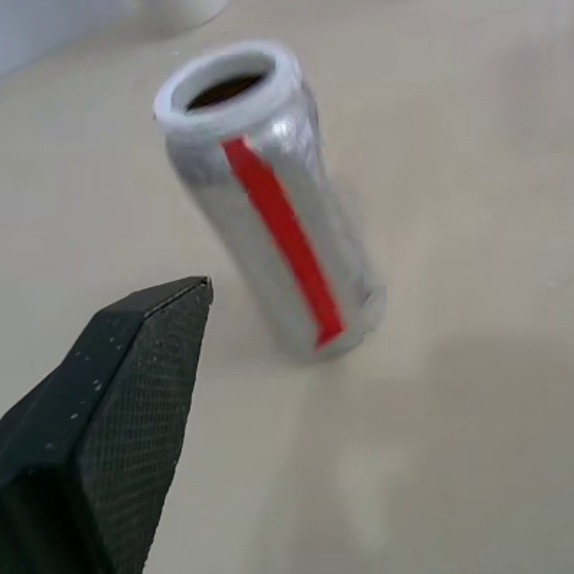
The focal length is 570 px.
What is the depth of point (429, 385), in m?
0.186
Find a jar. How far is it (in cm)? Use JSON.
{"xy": [268, 189], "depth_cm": 15.6}
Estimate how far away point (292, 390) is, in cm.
20.2
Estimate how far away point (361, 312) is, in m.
0.203
